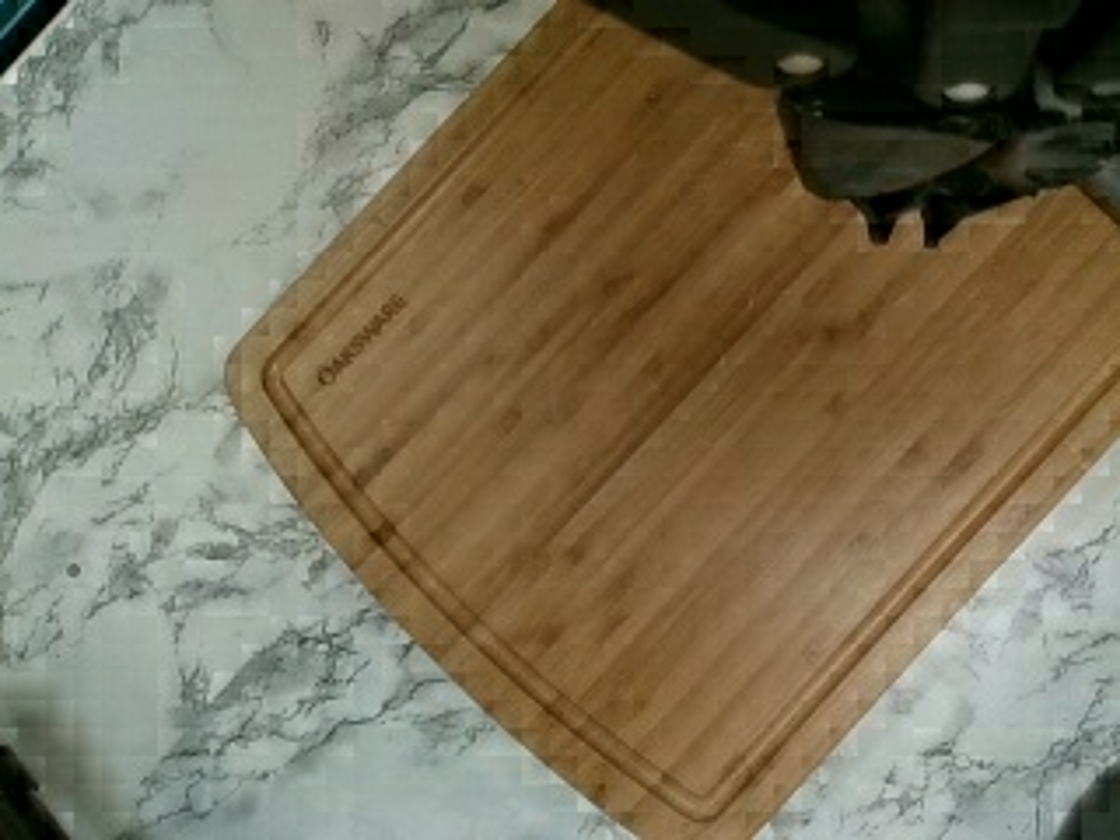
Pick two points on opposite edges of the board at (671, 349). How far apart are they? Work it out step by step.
Real size ≈ 29.7 cm
Opposite edges: (437, 135), (954, 607)
Size in pixels = √((954 - 437)² + (607 - 135)²) = 700 px
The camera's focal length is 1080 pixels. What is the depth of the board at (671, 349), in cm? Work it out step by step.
Depth = focal length × real size / size in pixels = 1080 × 29.7 / 700 = 45.8 cm
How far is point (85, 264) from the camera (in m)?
0.503
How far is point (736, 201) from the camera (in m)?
0.448
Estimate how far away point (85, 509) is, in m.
0.486
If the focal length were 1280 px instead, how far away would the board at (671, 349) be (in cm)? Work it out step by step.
Depth = focal length × real size / size in pixels = 1280 × 29.7 / 700 = 54.3 cm
